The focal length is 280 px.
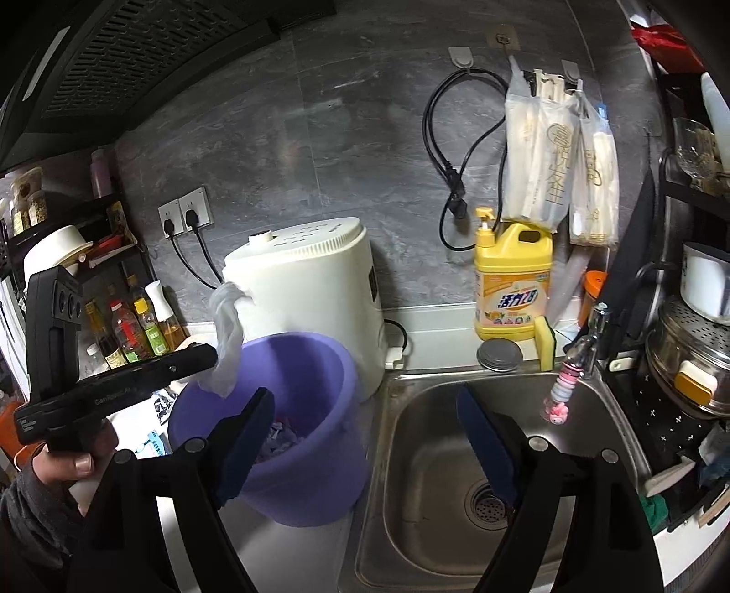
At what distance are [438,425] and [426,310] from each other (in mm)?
231

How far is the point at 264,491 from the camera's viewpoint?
0.175 metres

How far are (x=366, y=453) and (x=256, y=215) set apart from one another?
1.594 ft

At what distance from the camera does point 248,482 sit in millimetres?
154

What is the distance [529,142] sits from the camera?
0.324 meters

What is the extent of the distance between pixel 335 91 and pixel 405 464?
2.128ft

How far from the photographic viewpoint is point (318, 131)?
1.414 ft

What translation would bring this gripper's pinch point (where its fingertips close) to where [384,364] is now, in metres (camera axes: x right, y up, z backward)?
(0.029, -0.049, -0.323)

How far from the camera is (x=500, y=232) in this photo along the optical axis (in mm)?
429

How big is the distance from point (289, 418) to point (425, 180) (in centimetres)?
44.0

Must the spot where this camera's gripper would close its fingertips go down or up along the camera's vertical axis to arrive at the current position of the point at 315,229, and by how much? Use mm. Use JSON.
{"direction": "up", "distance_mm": 160}

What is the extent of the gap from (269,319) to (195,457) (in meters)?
0.296

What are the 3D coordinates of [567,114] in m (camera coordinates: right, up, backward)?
(0.313, 0.306, -0.266)

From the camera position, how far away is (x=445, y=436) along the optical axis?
46.3 cm

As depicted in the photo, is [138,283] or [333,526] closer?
[333,526]

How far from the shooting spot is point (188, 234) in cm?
56.8

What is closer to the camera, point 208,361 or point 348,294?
point 208,361

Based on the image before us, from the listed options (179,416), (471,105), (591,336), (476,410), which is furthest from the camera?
(471,105)

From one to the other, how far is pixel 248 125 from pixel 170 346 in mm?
605

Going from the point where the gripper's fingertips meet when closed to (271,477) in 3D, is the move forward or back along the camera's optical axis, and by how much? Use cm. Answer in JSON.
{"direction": "forward", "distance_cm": 3.0}

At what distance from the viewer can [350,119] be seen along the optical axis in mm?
414

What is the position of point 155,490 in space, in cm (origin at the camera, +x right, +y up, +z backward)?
(-6.1, -5.2, -5.1)

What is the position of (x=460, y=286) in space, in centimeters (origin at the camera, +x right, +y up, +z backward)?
(18.7, 5.1, -53.6)

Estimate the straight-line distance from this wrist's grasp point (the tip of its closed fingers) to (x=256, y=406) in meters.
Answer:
0.053

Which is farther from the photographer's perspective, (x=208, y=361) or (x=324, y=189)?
(x=324, y=189)

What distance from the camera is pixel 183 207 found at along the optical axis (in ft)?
1.723

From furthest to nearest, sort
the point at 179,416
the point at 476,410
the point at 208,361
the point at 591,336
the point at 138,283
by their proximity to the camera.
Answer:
the point at 138,283
the point at 591,336
the point at 179,416
the point at 208,361
the point at 476,410
